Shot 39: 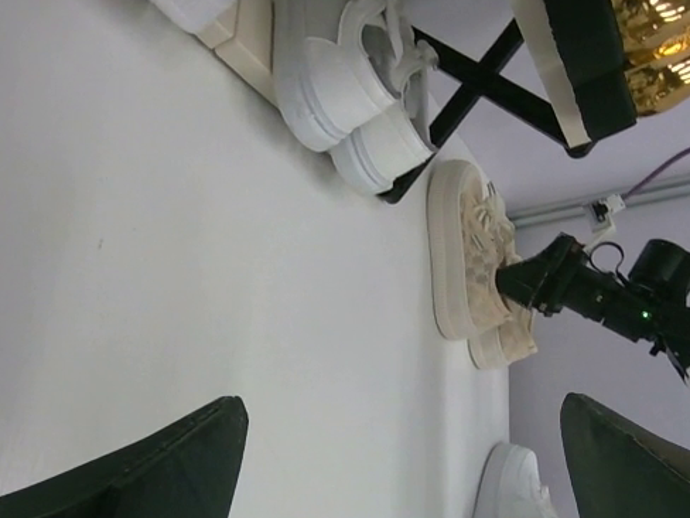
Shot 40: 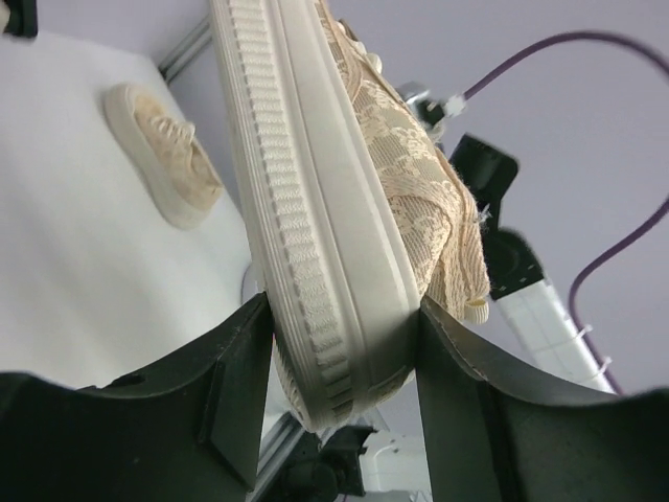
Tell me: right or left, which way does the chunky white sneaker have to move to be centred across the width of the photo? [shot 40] right
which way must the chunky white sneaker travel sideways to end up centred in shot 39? left
